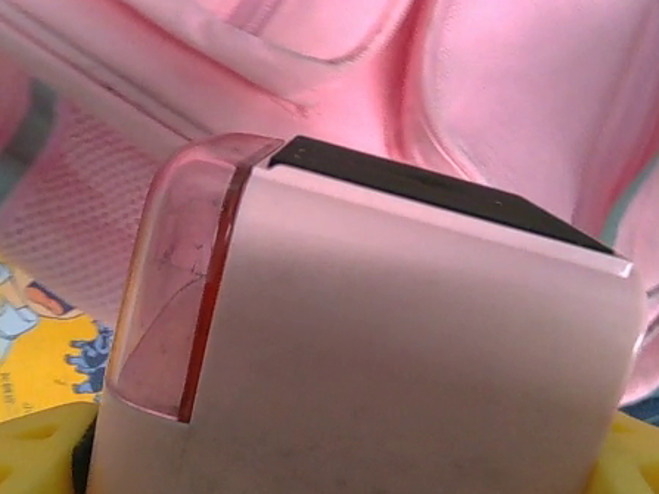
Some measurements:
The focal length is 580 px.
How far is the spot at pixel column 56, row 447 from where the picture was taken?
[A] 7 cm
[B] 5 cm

[A]

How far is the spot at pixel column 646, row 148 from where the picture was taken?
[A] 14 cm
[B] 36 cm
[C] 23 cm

[C]

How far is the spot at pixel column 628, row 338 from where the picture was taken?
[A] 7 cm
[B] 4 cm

[A]

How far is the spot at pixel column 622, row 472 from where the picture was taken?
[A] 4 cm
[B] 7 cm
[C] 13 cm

[B]

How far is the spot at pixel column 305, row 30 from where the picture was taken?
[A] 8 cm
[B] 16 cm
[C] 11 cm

[B]

